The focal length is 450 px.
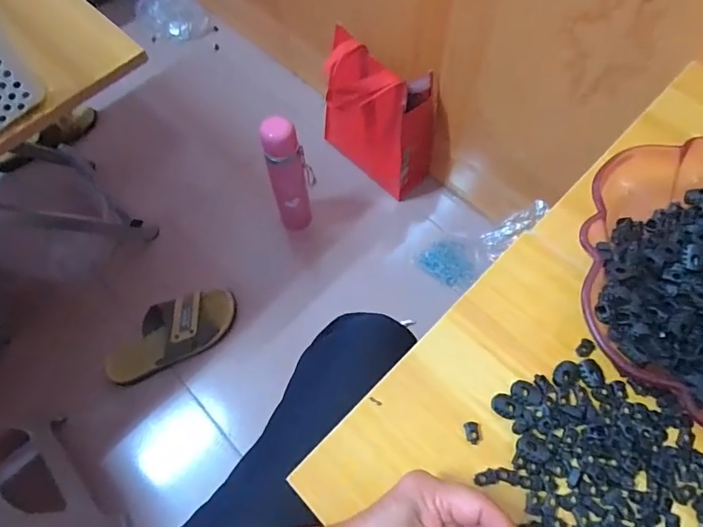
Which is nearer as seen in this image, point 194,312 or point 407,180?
point 194,312

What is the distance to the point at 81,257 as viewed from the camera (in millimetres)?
898

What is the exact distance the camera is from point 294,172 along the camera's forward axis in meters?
0.82

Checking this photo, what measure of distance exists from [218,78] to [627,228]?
1.19 metres

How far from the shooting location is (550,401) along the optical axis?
1.146 ft

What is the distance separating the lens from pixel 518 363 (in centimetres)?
36.5

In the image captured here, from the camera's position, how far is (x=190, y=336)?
843 millimetres

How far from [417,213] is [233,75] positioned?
70.9 centimetres

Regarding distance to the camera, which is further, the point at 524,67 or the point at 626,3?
the point at 524,67

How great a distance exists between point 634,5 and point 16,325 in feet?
3.58

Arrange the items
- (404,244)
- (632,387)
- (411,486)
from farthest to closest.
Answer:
(404,244), (632,387), (411,486)

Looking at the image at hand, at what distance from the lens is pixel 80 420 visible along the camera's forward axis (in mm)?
850

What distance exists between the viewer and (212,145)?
4.351 feet

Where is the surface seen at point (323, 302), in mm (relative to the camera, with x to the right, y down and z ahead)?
(-57, 80, 930)

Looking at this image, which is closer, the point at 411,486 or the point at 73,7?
the point at 411,486

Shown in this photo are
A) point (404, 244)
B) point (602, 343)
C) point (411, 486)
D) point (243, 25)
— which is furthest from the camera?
point (243, 25)

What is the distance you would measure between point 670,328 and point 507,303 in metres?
0.12

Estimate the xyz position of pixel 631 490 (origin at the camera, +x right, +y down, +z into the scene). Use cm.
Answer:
(19.9, 16.1, 32.4)

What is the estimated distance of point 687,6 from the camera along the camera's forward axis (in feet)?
1.54

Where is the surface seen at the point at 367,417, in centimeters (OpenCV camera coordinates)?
(1.3, 12.0, 35.2)

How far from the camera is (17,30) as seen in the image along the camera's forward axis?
0.52m

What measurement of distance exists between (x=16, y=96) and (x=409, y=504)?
20.27 inches

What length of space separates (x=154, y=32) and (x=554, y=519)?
131.4cm
